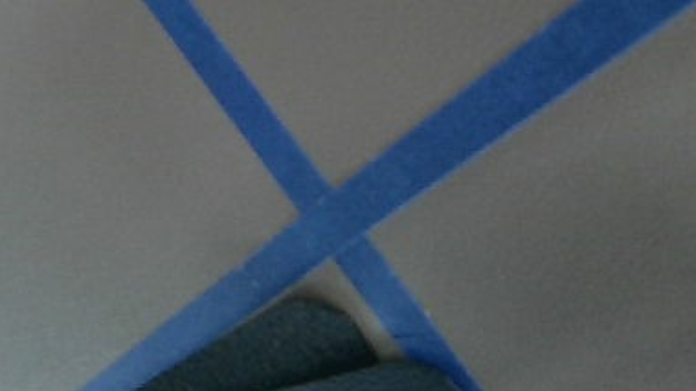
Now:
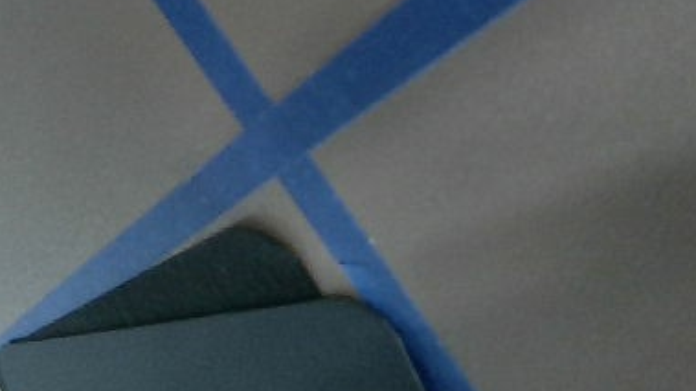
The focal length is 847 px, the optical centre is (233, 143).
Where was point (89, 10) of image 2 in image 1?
[144, 110]
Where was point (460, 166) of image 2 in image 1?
[515, 235]
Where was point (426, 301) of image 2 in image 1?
[483, 365]
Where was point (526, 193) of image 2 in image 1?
[578, 256]
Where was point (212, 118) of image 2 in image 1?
[268, 205]
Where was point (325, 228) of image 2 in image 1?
[382, 303]
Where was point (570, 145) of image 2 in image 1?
[618, 211]
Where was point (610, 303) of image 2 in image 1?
[660, 351]
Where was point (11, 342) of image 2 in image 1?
out of view
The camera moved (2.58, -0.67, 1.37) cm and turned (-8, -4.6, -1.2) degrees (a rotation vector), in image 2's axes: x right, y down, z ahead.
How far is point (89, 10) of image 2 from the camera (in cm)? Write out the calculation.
Match in image 1: (144, 110)
Lens distortion: small
Corrected for the turn = (144, 110) rotated by (8, 4.6, 1.2) degrees = (214, -11)
Disparity in x = 214 - 89 = 125 px
Pixels from centre = 214 - 233 = -19 px
Depth = (focal length * move right - pixels from centre * move ahead) / disparity = (847 * 2.58 - (-19) * 1.37) / 125 = (2185.26 - (-26.03)) / 125 = 2211.29 / 125 = 17.7 cm
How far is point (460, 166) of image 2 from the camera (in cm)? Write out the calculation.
Match in image 1: (515, 235)
Lens distortion: small
Corrected for the turn = (515, 235) rotated by (8, 4.6, 1.2) degrees = (590, 124)
Disparity in x = 590 - 460 = 130 px
Pixels from centre = 590 - 233 = 357 px
Depth = (focal length * move right - pixels from centre * move ahead) / disparity = (847 * 2.58 - 357 * 1.37) / 130 = (2185.26 - 489.09) / 130 = 1696.17 / 130 = 13.0 cm
